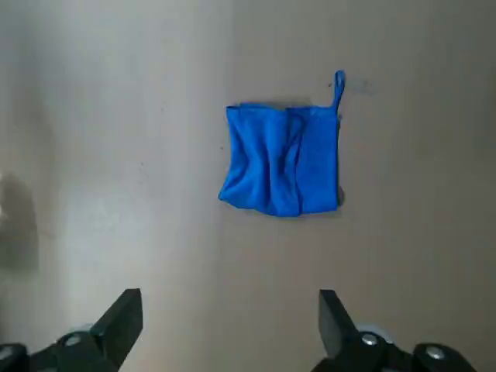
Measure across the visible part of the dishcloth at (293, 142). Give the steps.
Actual size ≈ 14.3 cm
Opposite edges: (229, 141), (337, 144)
Size in pixels = √((337 − 229)² + (144 − 141)²) = 108 px
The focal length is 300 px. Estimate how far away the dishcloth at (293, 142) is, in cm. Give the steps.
Depth = focal length × actual size ÷ size in pixels = 300 × 14.3 ÷ 108 = 39.7 cm
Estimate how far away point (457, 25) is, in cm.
36.4
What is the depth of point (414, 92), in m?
0.385
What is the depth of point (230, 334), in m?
0.488
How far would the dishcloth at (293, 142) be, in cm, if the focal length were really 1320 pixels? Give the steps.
Depth = focal length × actual size ÷ size in pixels = 1320 × 14.3 ÷ 108 = 174.8 cm
